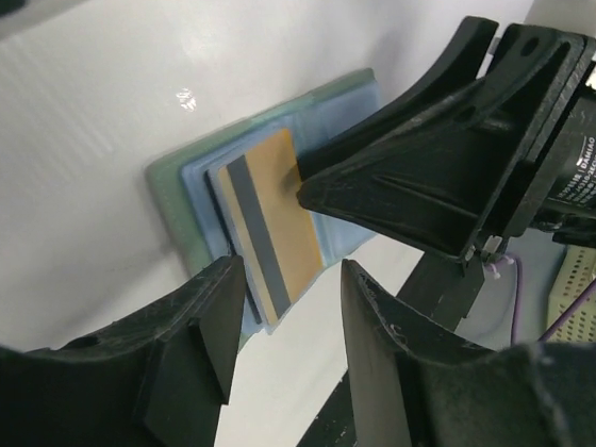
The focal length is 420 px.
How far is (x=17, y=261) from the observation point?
0.138m

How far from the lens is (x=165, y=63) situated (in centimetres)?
16.2

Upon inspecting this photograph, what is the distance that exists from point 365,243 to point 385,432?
0.225 m

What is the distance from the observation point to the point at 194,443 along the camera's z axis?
84 mm

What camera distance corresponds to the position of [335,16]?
22.5 cm

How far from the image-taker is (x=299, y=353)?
0.835 ft

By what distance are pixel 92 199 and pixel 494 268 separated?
17.85 inches

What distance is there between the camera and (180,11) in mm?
162

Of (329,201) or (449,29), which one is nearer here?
(329,201)

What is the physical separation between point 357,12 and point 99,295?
0.201 m

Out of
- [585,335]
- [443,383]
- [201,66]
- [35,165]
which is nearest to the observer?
[443,383]

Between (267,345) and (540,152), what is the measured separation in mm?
165

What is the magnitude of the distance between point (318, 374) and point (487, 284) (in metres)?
0.295

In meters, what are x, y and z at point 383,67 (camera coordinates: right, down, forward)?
(0.055, -0.100, 0.265)

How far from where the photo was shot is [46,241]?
0.143 m

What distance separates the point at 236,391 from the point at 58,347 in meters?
0.099

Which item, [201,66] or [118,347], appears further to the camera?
[201,66]

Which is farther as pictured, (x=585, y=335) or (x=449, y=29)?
(x=585, y=335)

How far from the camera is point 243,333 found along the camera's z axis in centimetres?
21.0

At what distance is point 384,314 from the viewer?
9.1 cm

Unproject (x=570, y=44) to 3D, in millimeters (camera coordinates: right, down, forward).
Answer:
(101, -66, 150)

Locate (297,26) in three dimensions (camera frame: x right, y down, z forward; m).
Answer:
(0.000, -0.099, 0.207)

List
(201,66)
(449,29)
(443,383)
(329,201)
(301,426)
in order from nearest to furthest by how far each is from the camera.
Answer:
(443,383) < (201,66) < (329,201) < (301,426) < (449,29)
